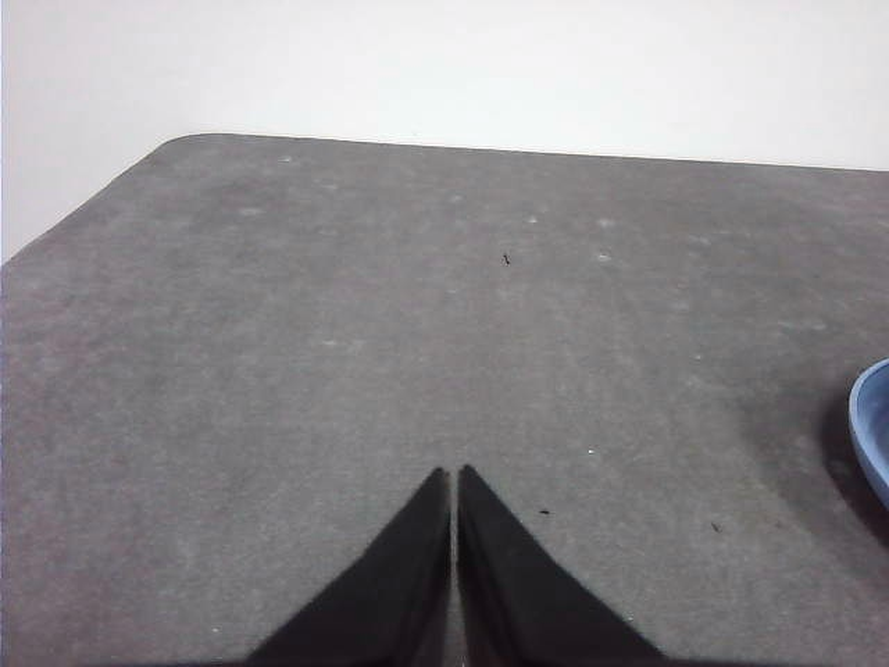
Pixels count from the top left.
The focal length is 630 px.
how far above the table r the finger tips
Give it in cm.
~11.7 cm
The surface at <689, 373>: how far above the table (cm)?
~0.0 cm
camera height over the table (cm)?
~20.8 cm
